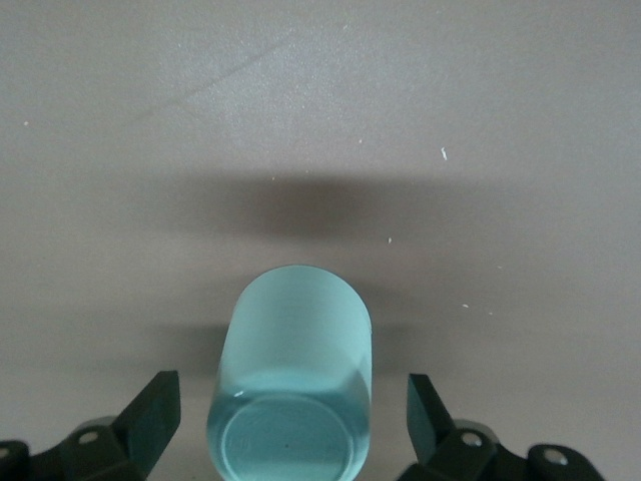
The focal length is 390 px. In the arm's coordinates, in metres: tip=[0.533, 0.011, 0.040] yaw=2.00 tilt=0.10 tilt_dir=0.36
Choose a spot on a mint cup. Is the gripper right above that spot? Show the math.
Mint cup: pixel (289, 371)
Where the gripper would land: (297, 383)
Offset right in the picture ≈ 0.001 m
Offset up in the picture ≈ 0.030 m
Picture right, in the arm's axes = (cos(yaw), sin(yaw)) = (cos(2.00), sin(2.00)) = (-0.416, 0.909)
Picture up, in the arm's axes = (-sin(yaw), cos(yaw)) = (-0.909, -0.416)
Move = offset right × picture right + offset up × picture up = 0.001 × (-0.416, 0.909) + 0.030 × (-0.909, -0.416) = (-0.028, -0.012) m
Target = tip + move = (0.533, 0.011) + (-0.028, -0.012) = (0.505, -0.001) m
Length of the move = √((-0.028)² + (-0.012)²) = 0.030 m
Lined up (within 0.02 m)? 0.030 ≥ 0.02, so no
